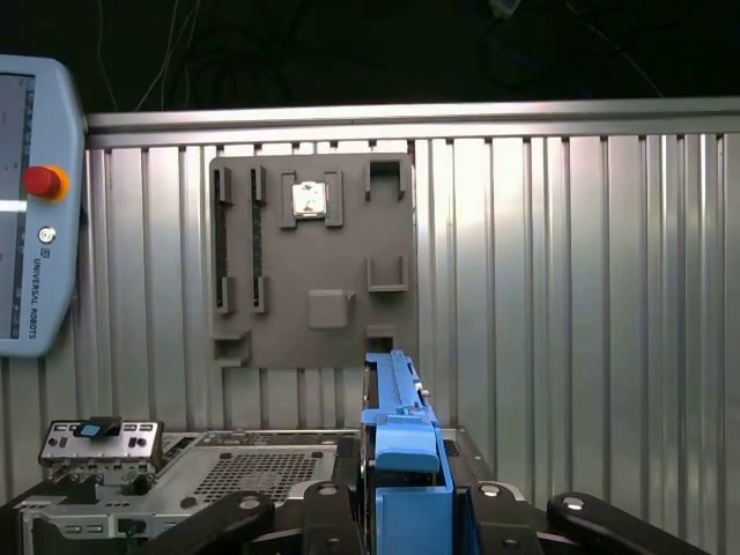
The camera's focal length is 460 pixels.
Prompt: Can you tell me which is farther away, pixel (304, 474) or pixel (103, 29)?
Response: Pixel (103, 29)

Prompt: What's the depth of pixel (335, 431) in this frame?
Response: 460 millimetres

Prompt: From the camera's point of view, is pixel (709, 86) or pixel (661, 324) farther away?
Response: Pixel (709, 86)

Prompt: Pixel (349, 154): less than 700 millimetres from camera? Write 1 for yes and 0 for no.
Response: 1

